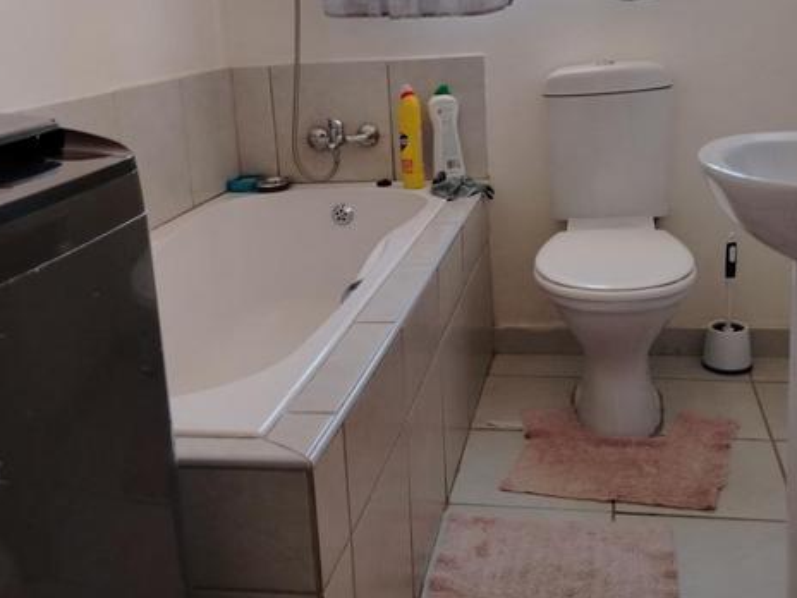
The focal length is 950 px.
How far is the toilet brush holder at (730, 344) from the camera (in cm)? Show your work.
Edges: (727, 319), (727, 375)
Physical size ≈ 15.4 cm
Size in the image = 375 − 319 = 56 px
Distance from the camera = focal length × physical size ÷ size in the image = 950 × 15.4 ÷ 56 = 261.2 cm
